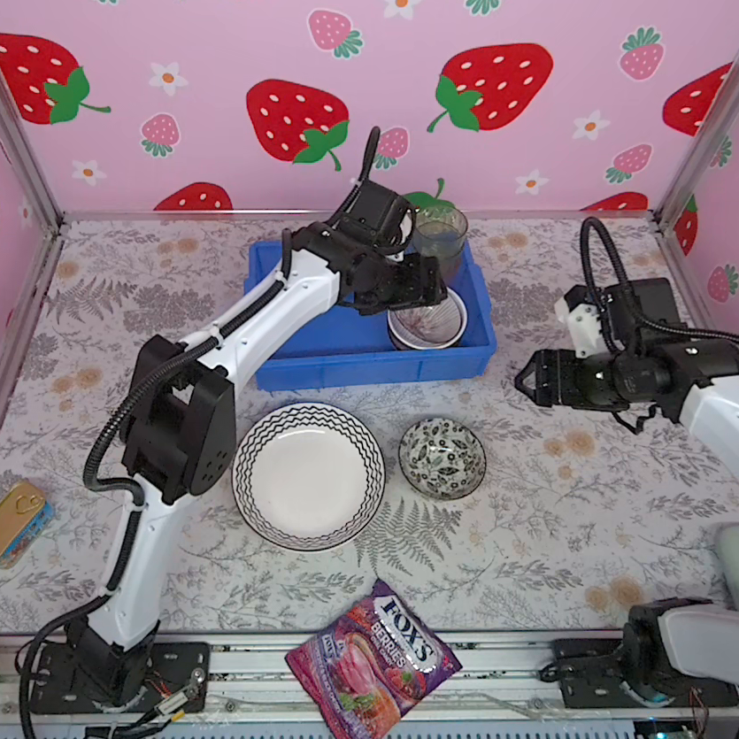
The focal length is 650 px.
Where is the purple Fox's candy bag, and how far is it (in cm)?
(376, 660), 75.1 cm
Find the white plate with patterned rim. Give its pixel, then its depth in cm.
(307, 475), 89.5 cm
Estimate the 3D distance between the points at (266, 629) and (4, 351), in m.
0.645
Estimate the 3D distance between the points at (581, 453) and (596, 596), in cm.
19.3
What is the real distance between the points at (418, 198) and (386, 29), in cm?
34.4
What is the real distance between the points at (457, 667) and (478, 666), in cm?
3.5
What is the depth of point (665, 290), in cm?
65.9
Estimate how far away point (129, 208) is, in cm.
128.1
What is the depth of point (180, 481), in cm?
56.5
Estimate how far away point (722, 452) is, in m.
0.543
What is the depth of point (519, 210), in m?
1.281
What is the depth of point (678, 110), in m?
1.101
